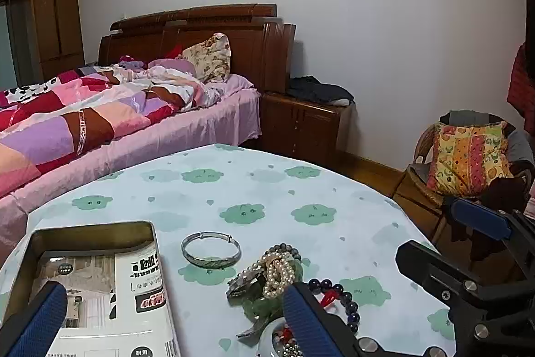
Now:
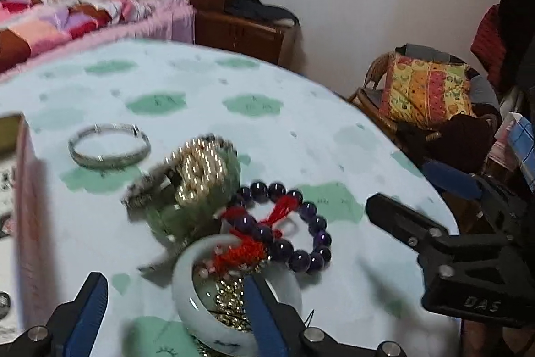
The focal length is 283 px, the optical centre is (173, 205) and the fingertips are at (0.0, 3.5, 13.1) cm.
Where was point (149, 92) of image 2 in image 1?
[236, 204]
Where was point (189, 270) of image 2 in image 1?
[270, 335]
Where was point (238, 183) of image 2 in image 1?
[301, 281]
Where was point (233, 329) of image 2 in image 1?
out of view
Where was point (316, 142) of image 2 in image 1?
[359, 244]
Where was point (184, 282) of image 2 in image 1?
[266, 343]
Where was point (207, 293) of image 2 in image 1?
[278, 350]
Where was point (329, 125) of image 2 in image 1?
[370, 227]
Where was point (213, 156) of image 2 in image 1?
[286, 265]
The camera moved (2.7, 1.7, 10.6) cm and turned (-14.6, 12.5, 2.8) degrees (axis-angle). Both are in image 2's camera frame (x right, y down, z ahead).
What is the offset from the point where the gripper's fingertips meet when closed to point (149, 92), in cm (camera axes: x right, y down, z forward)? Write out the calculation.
In image 1: (236, 204)
Lens distortion: too large to triangulate
Depth by eye ≈ 30.3 cm
Right of the camera ≈ -2.8 cm
Down from the camera ≈ -12.8 cm
From the fingertips = (right, down, depth) − fingertips = (-2.8, -12.8, 30.3) − (0.0, 3.5, 13.1) = (-2.8, -16.3, 17.2) cm
Between the fingers? no
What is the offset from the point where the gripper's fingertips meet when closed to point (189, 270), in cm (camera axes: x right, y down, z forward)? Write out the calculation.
In image 1: (270, 335)
Lens distortion: too large to triangulate
Depth by eye ≈ 13.9 cm
Right of the camera = (x − centre x) × depth / focal length = (189 − 173) × 13.9 / 283 = 0.8 cm
Down from the camera = (y − centre y) × depth / focal length = (270 − 205) × 13.9 / 283 = 3.2 cm
From the fingertips = (right, down, depth) − fingertips = (0.8, 3.2, 13.9) − (0.0, 3.5, 13.1) = (0.8, -0.3, 0.8) cm
Between the fingers? maybe
